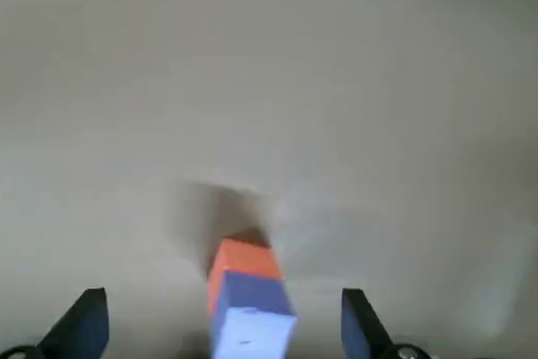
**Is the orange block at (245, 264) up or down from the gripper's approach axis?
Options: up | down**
down

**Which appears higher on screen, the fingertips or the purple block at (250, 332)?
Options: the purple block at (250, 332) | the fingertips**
the fingertips

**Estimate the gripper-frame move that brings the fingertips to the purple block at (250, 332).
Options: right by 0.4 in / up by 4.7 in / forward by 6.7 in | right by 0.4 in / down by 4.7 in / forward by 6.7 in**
right by 0.4 in / down by 4.7 in / forward by 6.7 in

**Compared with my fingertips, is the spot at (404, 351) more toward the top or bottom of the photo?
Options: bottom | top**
bottom

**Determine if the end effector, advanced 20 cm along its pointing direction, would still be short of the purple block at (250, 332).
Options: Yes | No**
No

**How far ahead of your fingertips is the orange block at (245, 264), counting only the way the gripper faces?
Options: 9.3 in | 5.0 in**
9.3 in

